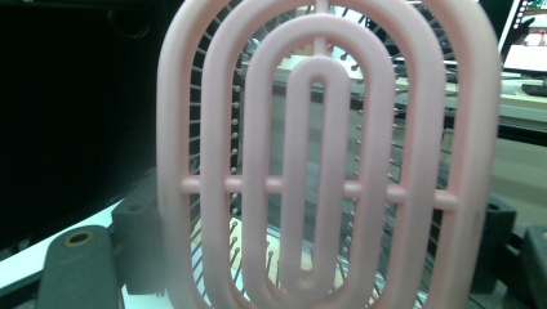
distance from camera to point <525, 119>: 94.0 centimeters
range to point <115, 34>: 107.6 centimeters
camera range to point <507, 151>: 106.8 centimeters
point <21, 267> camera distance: 37.9 centimeters
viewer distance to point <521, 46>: 116.8 centimeters
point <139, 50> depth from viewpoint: 118.8 centimeters
